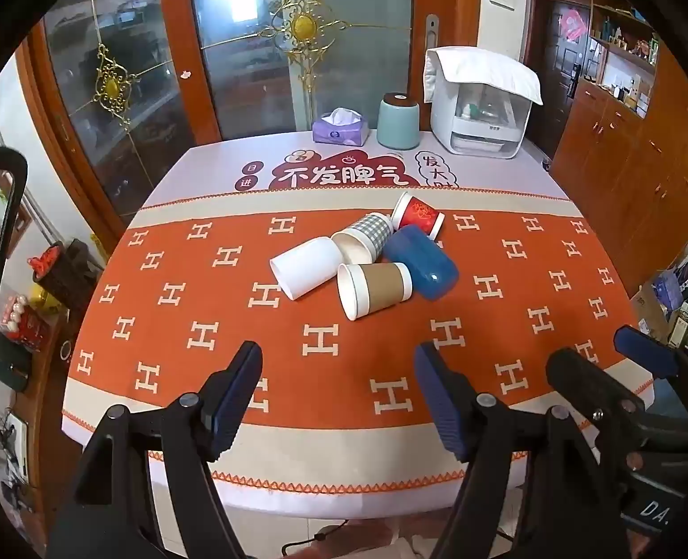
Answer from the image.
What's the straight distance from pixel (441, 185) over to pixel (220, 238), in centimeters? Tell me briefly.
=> ~48.0 centimeters
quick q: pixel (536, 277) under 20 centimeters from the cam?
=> nope
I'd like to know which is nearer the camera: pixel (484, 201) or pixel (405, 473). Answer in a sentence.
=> Pixel (405, 473) is nearer.
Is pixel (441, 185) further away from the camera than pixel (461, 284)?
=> yep
